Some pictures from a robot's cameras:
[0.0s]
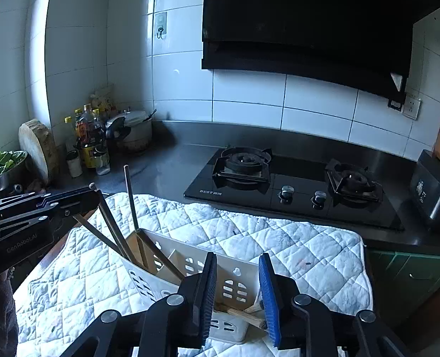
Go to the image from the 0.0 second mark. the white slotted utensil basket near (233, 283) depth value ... 10.7 inches
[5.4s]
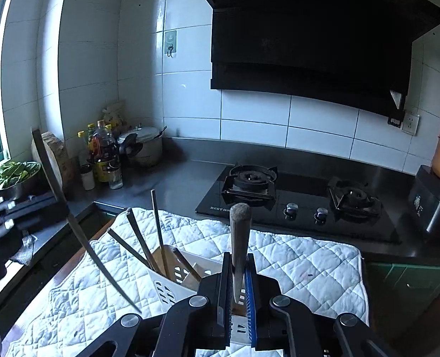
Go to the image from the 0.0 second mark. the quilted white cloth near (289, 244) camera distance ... 18.1 inches
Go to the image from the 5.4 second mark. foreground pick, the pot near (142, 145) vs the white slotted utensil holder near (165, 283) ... the white slotted utensil holder
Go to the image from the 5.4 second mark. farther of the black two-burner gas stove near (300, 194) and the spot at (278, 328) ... the black two-burner gas stove near (300, 194)
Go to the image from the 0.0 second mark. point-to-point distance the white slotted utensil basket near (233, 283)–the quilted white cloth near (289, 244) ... 9.2 inches
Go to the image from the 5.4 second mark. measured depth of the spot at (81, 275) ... 16.8 inches
